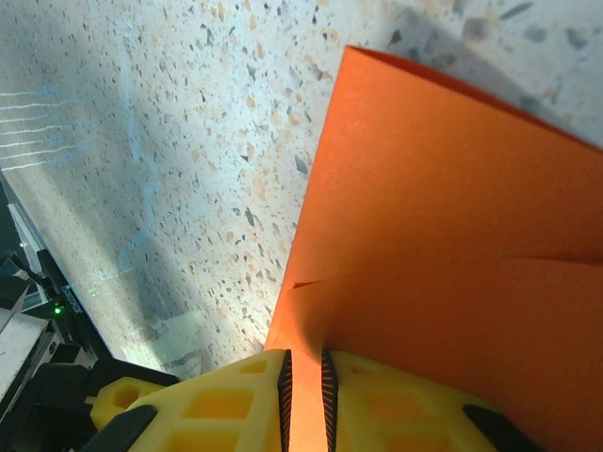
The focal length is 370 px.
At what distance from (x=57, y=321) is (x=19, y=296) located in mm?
304

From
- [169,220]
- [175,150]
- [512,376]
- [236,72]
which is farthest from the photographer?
[169,220]

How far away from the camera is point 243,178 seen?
0.096 metres

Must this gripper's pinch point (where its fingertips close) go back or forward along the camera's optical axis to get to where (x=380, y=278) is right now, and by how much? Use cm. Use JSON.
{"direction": "back", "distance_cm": 2.6}

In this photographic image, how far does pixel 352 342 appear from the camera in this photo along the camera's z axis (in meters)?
0.079

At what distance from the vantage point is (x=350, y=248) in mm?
70

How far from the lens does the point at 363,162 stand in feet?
0.201

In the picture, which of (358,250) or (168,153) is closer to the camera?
(358,250)

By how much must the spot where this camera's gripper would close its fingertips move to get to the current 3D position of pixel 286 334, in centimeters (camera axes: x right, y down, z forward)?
(-0.6, -0.7, 0.3)

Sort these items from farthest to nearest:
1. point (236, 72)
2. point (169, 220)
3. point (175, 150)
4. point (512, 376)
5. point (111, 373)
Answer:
point (111, 373) > point (169, 220) > point (175, 150) > point (236, 72) > point (512, 376)

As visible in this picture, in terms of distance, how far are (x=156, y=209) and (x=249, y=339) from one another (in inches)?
2.51

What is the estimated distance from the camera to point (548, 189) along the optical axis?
4.5cm

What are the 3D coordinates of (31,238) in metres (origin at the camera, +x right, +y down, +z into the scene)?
(-0.371, 0.012, 0.499)

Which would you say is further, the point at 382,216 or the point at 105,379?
the point at 105,379

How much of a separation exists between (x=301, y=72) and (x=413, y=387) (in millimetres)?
64

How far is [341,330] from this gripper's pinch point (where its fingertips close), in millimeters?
20

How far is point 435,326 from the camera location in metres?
0.063

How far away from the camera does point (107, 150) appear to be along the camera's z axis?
166 mm

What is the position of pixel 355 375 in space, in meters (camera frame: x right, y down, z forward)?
(0.011, 0.029, 0.074)

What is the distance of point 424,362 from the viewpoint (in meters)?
0.068

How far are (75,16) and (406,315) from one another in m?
0.166

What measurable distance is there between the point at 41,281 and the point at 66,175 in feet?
0.807

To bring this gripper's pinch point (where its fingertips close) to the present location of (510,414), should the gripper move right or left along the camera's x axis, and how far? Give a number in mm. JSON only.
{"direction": "right", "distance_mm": 32}

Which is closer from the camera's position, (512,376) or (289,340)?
(512,376)

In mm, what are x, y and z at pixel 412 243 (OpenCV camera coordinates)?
(18, 2, 60)

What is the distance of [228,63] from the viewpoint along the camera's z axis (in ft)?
0.282
